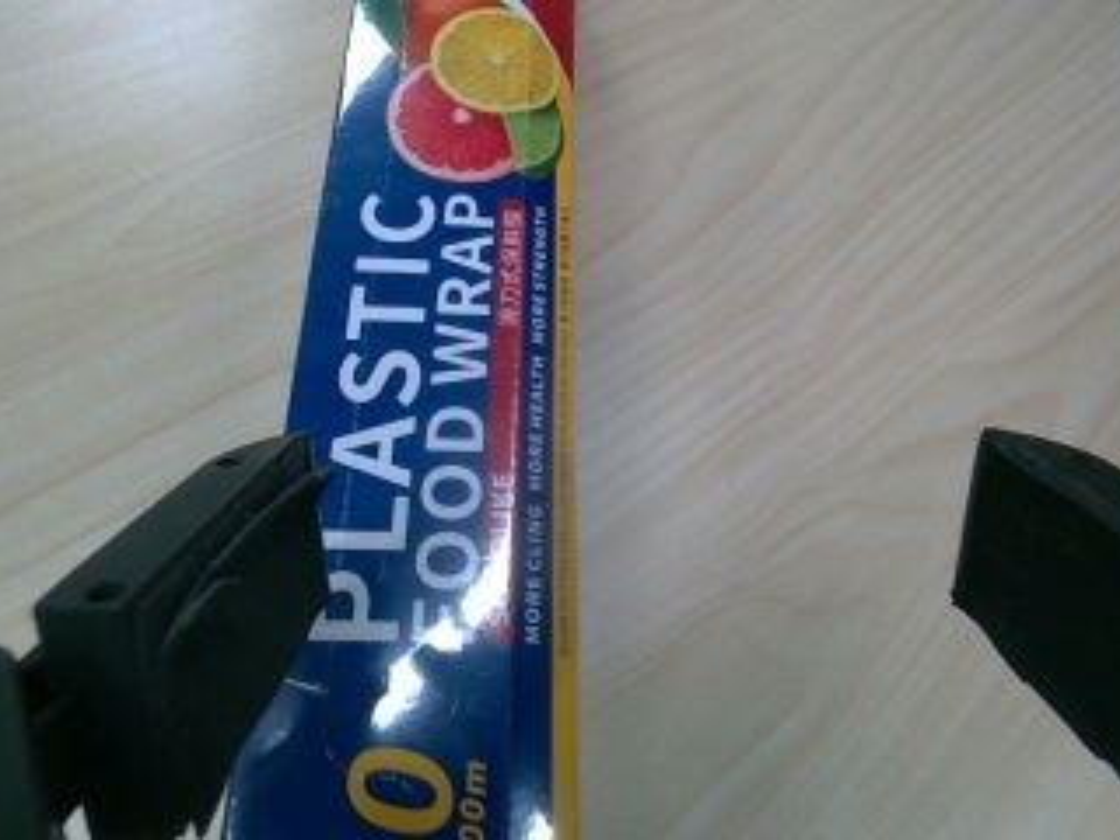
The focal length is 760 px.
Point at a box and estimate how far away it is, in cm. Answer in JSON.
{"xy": [414, 740], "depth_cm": 11.0}
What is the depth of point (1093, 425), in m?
0.229
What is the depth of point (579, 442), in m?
0.194
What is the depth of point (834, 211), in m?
0.241
